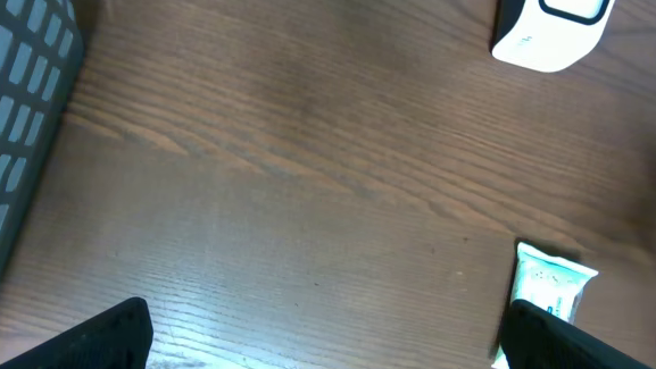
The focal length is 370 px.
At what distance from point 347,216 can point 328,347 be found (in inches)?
5.09

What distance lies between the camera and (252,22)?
0.363 meters

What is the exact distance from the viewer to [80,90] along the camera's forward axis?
1.084 feet

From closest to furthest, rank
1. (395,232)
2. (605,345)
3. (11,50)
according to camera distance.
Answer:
(605,345), (11,50), (395,232)

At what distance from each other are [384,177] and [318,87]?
0.368 ft

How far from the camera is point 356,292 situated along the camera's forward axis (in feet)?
1.194

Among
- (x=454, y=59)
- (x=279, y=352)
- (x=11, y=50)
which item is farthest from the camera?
(x=454, y=59)

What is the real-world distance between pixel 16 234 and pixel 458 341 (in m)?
0.427

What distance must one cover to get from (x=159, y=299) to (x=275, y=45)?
264 millimetres

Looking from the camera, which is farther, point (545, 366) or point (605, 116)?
point (605, 116)

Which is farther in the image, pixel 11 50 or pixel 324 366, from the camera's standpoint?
pixel 324 366

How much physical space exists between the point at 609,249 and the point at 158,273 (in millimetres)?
484

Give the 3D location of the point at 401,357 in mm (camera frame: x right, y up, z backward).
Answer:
(74, -174, -368)

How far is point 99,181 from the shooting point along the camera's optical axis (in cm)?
32.8

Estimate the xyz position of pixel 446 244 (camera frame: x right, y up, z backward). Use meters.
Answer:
(0.123, -0.063, -0.384)

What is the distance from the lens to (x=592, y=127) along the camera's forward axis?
0.427 m

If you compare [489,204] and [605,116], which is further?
[605,116]

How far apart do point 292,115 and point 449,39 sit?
19.2 centimetres

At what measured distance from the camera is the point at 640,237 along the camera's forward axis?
429 millimetres

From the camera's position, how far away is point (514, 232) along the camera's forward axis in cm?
40.0

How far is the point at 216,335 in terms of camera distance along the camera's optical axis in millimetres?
338

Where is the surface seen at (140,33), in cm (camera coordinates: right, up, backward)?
(-17.6, 14.2, -34.3)

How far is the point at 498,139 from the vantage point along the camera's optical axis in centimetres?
40.3
